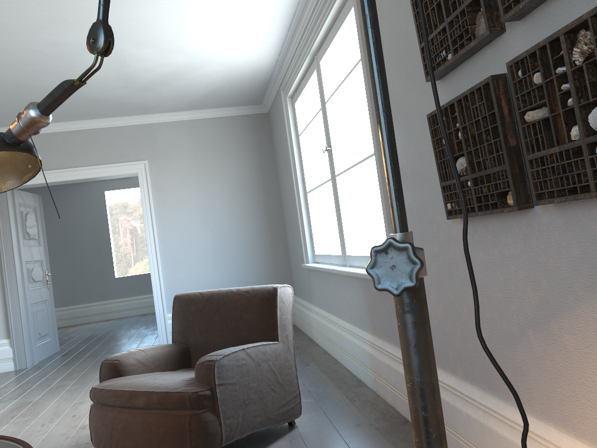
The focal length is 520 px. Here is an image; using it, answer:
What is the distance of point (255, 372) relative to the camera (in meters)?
2.60

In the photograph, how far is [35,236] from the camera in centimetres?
658

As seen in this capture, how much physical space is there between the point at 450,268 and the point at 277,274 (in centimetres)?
443

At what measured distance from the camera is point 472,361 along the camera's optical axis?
2084mm

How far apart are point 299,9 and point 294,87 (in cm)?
102

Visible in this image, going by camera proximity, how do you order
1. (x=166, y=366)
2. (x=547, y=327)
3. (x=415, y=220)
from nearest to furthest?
(x=547, y=327) → (x=415, y=220) → (x=166, y=366)

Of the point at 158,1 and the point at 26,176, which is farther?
the point at 158,1

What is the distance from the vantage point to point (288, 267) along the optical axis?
651cm

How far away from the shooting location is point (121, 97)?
5443mm

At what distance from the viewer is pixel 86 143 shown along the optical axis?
617cm

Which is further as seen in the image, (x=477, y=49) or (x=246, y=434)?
(x=246, y=434)

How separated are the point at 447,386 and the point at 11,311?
532cm

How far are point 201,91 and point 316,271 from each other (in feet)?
7.69

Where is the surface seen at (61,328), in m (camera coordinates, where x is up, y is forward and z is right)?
(-1.89, 9.45, -4.28)

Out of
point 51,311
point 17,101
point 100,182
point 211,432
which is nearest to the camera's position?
point 211,432

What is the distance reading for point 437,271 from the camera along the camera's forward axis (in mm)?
2293

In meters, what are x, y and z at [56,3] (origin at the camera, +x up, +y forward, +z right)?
(1.42, 3.36, -1.56)

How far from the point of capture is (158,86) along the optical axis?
527 cm

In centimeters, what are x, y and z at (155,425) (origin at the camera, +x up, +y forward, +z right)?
(-89, 231, -63)

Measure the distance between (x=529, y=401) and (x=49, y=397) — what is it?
3982mm

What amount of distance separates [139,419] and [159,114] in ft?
15.0

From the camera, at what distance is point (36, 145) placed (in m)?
6.08

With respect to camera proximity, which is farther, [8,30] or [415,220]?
[8,30]
